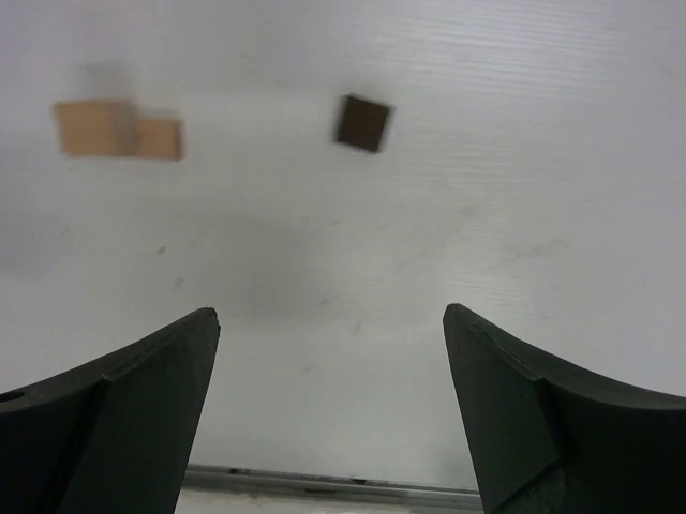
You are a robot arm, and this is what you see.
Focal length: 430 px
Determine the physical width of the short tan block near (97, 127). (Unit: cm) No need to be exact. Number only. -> 3
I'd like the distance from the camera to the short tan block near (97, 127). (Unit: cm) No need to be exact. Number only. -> 26
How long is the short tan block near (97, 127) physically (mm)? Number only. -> 51
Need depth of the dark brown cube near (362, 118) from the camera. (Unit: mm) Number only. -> 254
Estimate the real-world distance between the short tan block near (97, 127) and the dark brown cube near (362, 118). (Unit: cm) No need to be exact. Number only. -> 17
